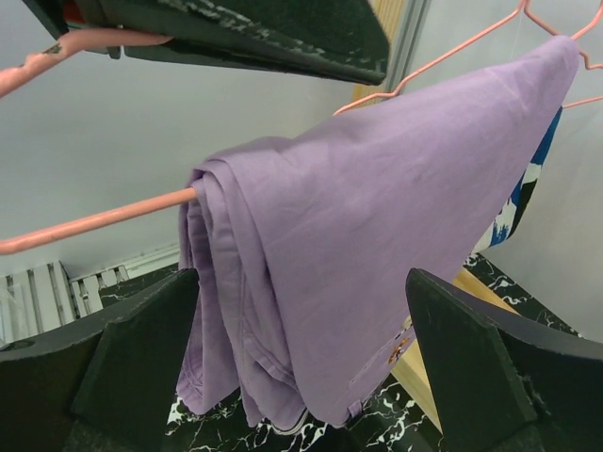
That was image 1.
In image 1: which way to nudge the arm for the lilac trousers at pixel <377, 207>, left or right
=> Right.
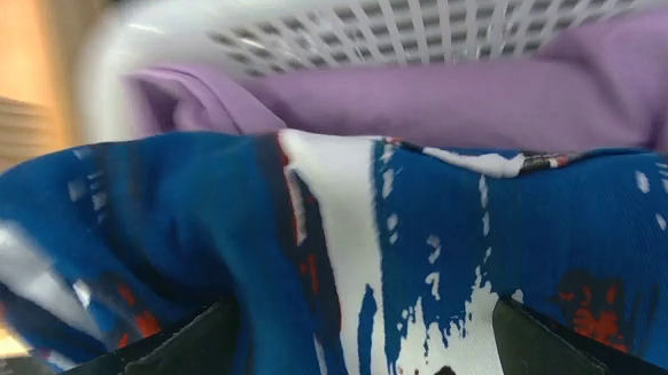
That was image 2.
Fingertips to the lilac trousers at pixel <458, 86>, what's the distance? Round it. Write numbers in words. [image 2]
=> Nine centimetres.
